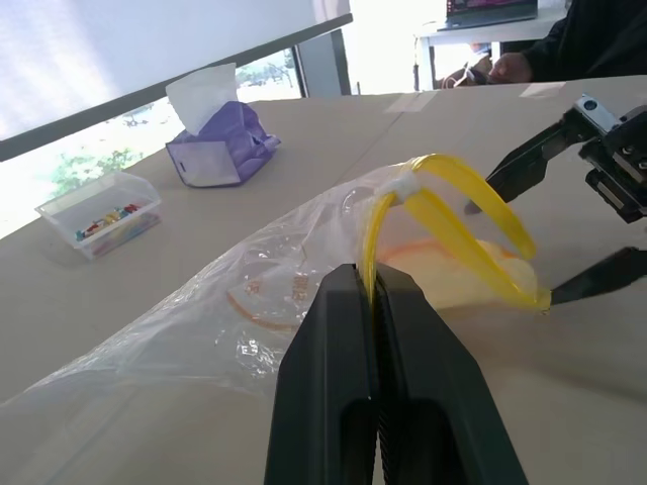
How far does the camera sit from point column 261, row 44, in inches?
Approximately 39.2 inches
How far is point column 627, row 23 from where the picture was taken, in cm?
Approximately 81.8 centimetres
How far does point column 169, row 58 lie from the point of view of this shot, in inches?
Approximately 31.7 inches
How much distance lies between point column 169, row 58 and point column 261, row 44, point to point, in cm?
Approximately 27.6 centimetres
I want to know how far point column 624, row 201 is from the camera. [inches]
Approximately 8.0 inches
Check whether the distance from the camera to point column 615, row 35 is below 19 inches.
No
